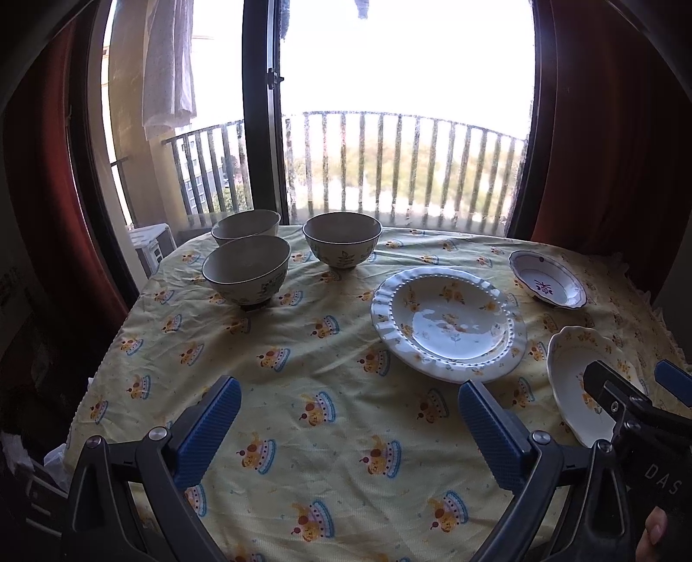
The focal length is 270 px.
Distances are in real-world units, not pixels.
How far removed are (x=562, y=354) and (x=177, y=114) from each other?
1.503 m

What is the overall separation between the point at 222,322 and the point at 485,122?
31.43 inches

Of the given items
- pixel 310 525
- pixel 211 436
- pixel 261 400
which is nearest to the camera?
pixel 211 436

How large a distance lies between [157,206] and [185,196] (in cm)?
31.7

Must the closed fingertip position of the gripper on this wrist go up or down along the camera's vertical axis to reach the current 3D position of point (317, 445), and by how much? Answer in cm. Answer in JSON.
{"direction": "down", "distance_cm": 9.9}

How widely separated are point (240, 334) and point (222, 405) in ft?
0.820

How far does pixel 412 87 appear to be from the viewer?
513mm

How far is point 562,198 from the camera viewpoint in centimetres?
49.0

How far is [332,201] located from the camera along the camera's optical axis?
747 mm

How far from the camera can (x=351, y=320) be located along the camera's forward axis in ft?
1.133

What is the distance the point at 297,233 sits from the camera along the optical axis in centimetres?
54.4

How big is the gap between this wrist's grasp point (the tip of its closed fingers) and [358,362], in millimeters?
170

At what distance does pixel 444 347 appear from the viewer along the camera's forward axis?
0.303 metres

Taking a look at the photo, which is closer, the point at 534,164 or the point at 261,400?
the point at 261,400

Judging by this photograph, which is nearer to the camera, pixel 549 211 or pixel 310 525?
pixel 310 525

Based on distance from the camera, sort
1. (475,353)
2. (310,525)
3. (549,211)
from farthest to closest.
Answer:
1. (549,211)
2. (475,353)
3. (310,525)

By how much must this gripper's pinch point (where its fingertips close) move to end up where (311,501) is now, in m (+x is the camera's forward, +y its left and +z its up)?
(0.049, 0.031, -0.135)

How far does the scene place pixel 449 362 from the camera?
0.257m

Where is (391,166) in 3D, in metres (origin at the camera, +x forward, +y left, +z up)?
(0.669, -0.119, 0.380)

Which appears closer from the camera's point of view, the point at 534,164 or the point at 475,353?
the point at 475,353

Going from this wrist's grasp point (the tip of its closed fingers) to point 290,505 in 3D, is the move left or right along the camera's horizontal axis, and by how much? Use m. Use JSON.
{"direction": "left", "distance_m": 0.049}

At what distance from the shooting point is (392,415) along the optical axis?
0.247 m

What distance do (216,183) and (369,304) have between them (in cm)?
232.6

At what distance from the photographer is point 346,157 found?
66.0cm

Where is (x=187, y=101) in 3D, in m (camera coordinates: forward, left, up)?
(0.788, 0.737, 0.919)

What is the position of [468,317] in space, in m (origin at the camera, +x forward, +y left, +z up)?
(0.344, -0.167, -0.022)

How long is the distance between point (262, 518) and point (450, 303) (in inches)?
13.82
